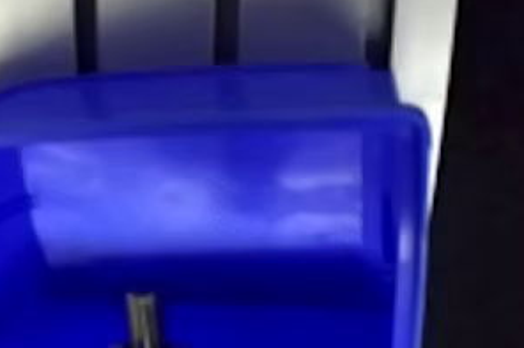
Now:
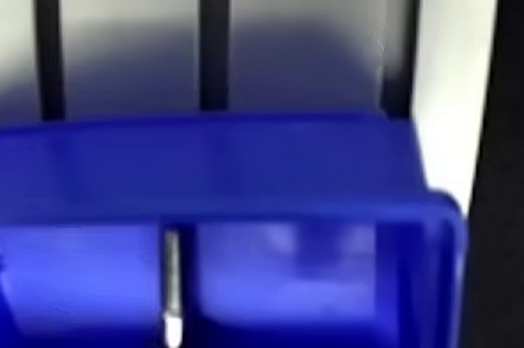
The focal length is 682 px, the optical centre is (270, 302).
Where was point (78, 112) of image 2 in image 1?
[109, 67]
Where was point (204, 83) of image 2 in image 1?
[217, 42]
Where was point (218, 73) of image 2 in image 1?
[229, 33]
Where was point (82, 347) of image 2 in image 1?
[104, 275]
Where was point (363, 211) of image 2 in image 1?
[344, 118]
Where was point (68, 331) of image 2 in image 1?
[91, 261]
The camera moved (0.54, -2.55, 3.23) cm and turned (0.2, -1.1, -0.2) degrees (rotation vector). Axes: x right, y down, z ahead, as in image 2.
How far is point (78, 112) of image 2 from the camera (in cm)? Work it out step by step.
Match in image 1: (109, 67)
Lens distortion: too large to triangulate
Estimated depth ≈ 19.1 cm
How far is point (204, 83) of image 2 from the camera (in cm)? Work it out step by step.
Match in image 1: (217, 42)
Lens distortion: too large to triangulate
Estimated depth ≈ 18.7 cm
